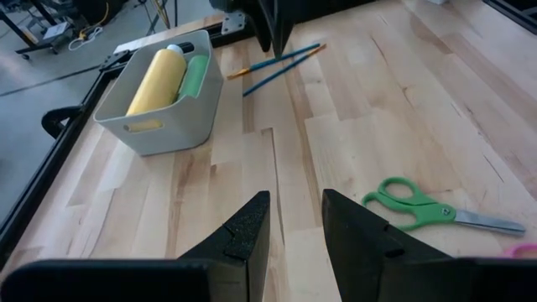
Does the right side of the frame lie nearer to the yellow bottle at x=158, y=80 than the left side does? No.
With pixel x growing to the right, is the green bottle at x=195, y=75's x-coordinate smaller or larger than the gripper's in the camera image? Smaller.
